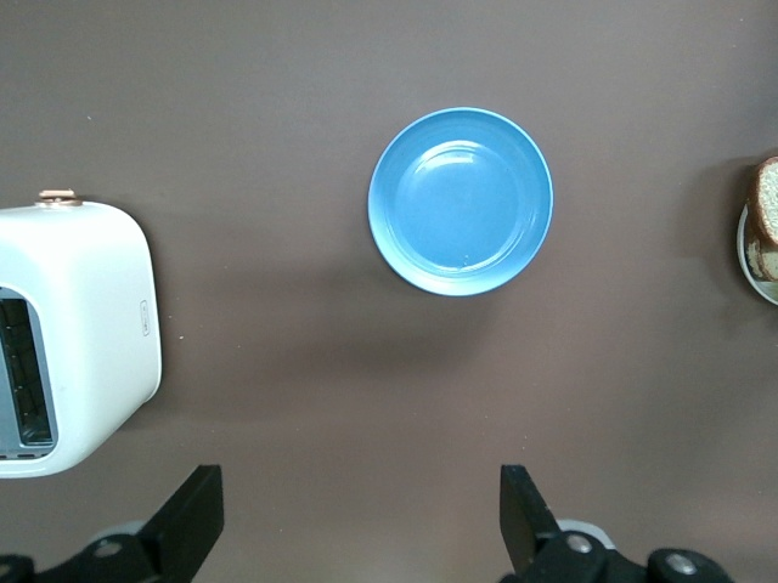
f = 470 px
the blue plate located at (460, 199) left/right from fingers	3 inches to the right
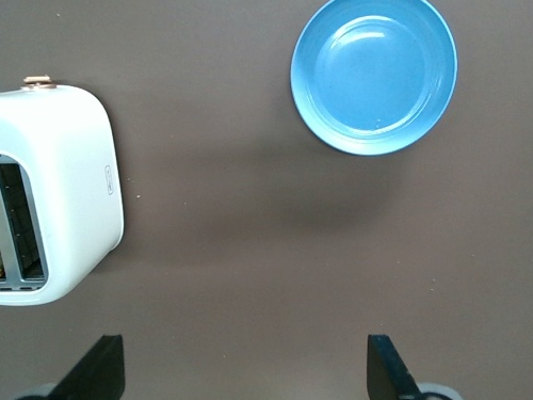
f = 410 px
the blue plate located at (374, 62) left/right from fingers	5 inches to the right
